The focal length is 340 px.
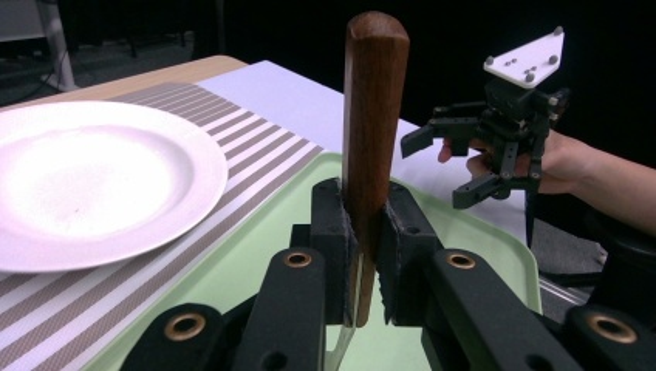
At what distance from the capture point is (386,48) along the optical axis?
6.9 cm

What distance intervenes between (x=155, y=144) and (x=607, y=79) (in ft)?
3.613

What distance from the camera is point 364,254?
0.325 ft

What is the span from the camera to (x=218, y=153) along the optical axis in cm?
32.7

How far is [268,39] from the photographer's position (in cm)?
136.7

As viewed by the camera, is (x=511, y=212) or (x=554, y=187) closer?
(x=554, y=187)

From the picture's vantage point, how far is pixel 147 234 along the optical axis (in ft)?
0.792

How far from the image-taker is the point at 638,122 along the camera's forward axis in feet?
2.965

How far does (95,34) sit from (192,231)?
246.5 cm

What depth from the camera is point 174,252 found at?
0.268 m

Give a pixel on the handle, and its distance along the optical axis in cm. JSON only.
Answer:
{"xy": [375, 116], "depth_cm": 7.7}

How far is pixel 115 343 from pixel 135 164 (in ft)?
0.600

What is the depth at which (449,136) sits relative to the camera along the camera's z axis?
36.1 cm

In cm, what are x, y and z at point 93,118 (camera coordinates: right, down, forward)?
(-23.1, -6.7, 32.8)

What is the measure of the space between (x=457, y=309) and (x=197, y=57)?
181.2 centimetres

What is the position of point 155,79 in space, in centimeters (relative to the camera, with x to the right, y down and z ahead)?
(-27.0, -16.6, 52.3)

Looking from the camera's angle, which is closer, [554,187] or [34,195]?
[34,195]

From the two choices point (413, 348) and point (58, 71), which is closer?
point (413, 348)
